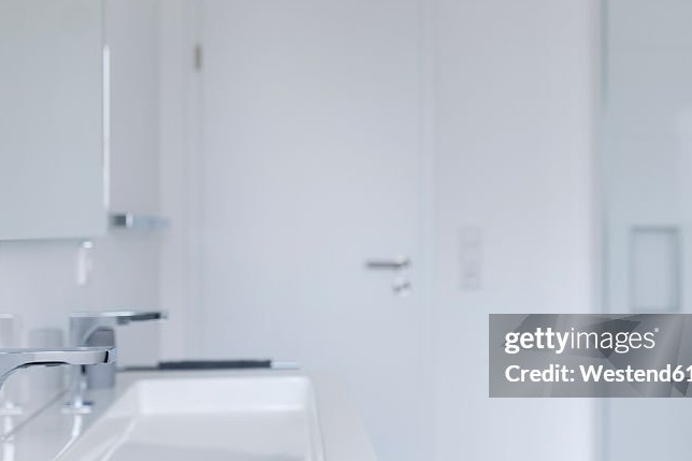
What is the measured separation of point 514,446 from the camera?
3.16 metres

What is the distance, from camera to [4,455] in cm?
138

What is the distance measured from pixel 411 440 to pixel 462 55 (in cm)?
131

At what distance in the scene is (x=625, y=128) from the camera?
2.91m

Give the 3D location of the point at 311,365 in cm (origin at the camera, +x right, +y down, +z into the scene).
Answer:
(-12, 45, 314)

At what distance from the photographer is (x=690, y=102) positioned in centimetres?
249

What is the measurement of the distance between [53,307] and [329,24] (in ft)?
5.31

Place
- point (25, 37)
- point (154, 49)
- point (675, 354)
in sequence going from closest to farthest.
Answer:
point (25, 37) < point (675, 354) < point (154, 49)

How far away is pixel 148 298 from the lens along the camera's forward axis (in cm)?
296

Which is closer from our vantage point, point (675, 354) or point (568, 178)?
point (675, 354)

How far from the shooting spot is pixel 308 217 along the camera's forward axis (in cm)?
314

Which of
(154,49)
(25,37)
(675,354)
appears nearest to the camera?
(25,37)

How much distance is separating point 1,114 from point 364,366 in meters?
1.84

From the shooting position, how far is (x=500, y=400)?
3159 millimetres

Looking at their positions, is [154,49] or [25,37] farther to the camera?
[154,49]

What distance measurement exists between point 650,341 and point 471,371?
2.13 feet

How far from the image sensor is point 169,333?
125 inches

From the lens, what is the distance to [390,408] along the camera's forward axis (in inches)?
123

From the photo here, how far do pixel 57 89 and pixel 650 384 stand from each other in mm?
1854

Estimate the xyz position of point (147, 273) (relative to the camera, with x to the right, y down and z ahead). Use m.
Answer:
(-0.61, 0.13, 2.93)

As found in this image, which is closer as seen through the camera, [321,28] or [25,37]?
[25,37]

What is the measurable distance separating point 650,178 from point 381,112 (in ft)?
2.99

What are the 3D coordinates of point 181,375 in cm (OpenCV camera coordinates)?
(-35, 31, 202)
